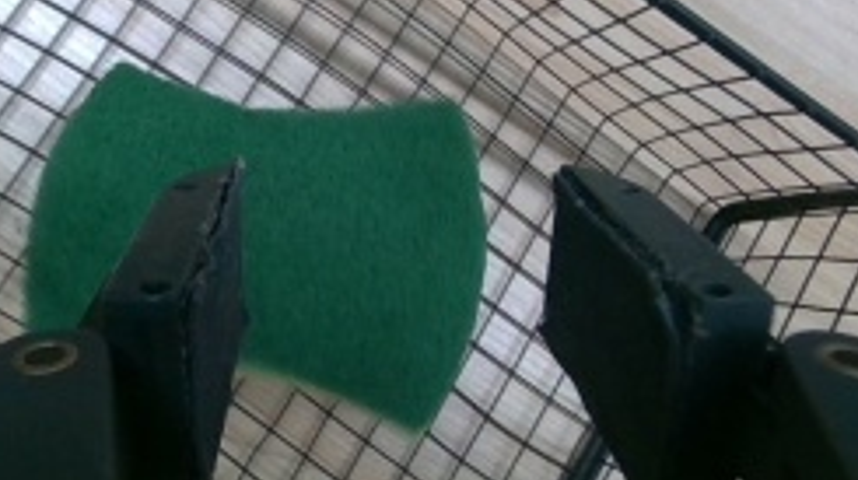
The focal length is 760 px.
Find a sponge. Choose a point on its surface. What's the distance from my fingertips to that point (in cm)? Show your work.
Where the fingertips would meet: at (391, 219), depth ≈ 11.2 cm
Sponge: at (365, 232), depth ≈ 18.3 cm
Forward = object depth - fingertip depth = 18.3 - 11.2 = 7.1 cm
Right of the fingertips ≈ -0.1 cm
Down from the fingertips ≈ 0.7 cm
Distance = √(forward² + right² + down²) = √(7.1² + (-0.1)² + 0.7²) = 7.1 cm
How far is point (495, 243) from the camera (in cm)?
21.5
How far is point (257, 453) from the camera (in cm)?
20.0
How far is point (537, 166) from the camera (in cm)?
21.9
